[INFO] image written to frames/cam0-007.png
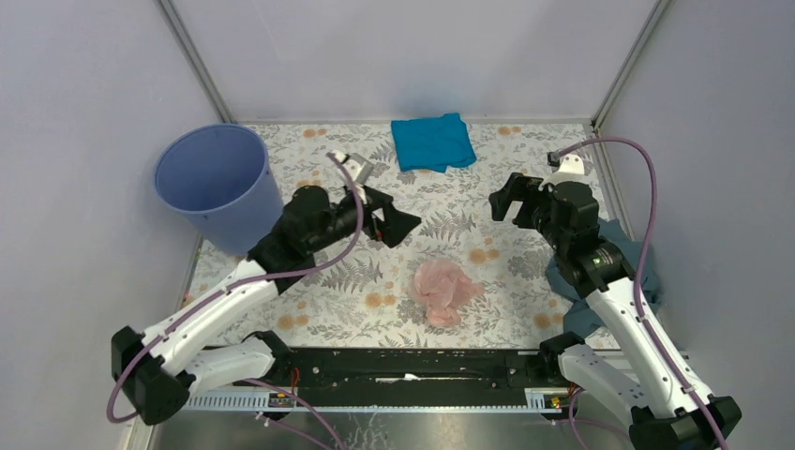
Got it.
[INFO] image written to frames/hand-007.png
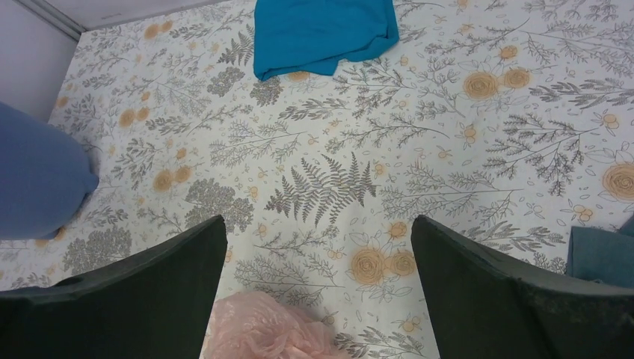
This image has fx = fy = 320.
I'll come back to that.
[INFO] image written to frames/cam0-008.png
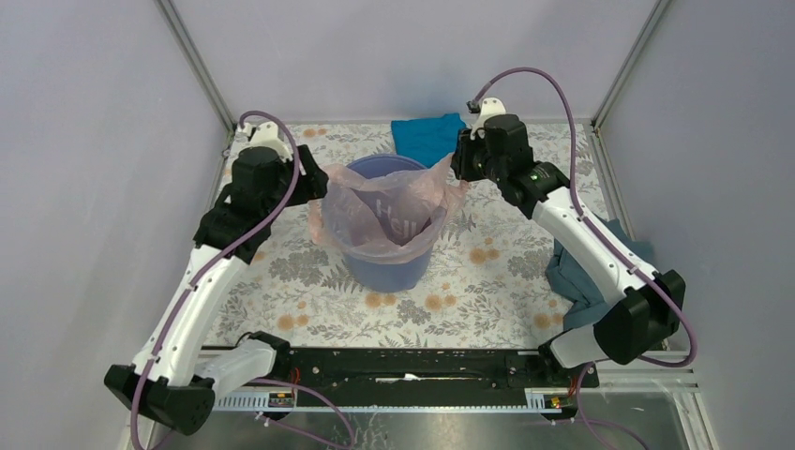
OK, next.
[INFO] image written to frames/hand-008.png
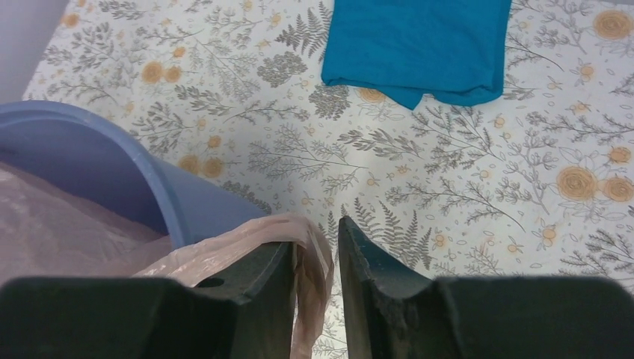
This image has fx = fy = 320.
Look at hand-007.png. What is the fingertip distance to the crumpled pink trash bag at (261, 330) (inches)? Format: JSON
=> {"answer_in": 8.4}
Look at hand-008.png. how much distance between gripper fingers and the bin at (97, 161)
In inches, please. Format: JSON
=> {"answer_in": 7.1}
